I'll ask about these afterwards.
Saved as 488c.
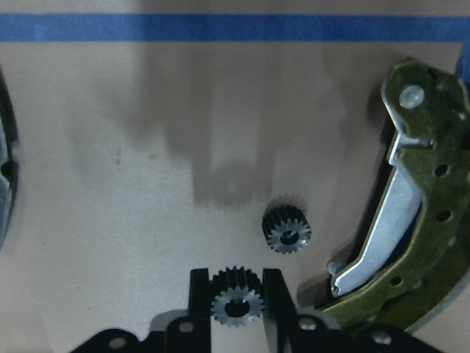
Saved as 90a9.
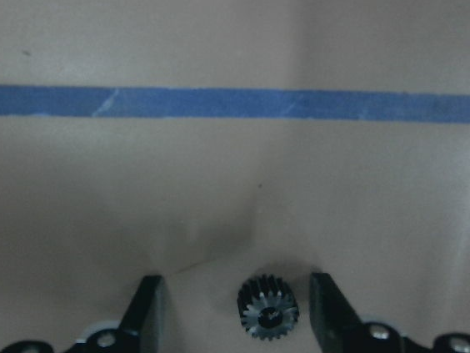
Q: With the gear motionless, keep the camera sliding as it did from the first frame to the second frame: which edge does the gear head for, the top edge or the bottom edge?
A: the bottom edge
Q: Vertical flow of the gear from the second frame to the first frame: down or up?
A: up
